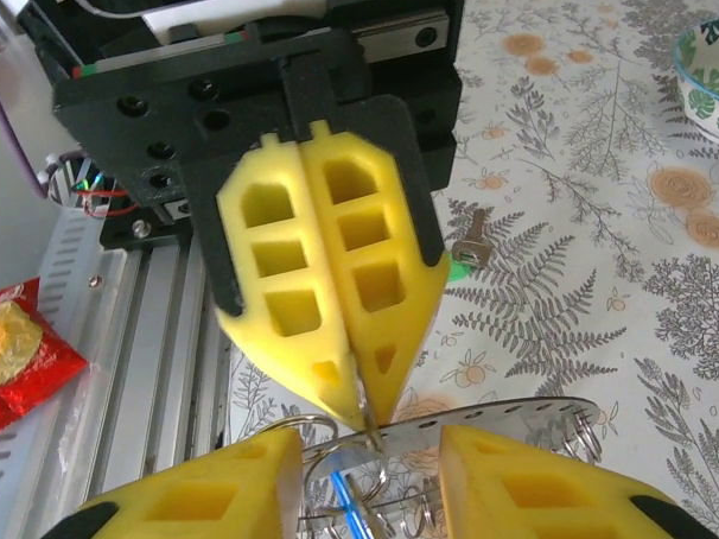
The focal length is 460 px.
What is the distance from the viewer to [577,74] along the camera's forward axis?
0.414 meters

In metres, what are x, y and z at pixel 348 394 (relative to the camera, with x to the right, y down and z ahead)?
(-0.002, 0.026, 0.097)

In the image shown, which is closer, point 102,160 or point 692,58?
point 102,160

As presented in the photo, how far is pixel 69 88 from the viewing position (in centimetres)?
10.4

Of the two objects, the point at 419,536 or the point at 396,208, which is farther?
the point at 419,536

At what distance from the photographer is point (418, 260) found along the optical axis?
0.331ft

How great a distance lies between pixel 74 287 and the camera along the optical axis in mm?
337

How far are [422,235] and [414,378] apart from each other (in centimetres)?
18.1

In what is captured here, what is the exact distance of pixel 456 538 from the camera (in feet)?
0.258

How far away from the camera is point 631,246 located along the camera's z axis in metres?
0.301

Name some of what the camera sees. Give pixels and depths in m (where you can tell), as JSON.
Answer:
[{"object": "keyring", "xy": [516, 419]}, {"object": "green key", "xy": [472, 253], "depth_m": 0.310}, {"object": "worktop", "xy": [598, 286], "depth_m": 0.287}]

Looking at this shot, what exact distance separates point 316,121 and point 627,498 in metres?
0.089

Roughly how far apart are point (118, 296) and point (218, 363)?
9.8 cm

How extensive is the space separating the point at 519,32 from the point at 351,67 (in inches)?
17.16

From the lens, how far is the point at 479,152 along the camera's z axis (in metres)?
0.369

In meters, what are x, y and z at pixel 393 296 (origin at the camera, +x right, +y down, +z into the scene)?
(0.008, 0.006, 0.107)

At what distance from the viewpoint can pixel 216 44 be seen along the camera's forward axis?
112 millimetres
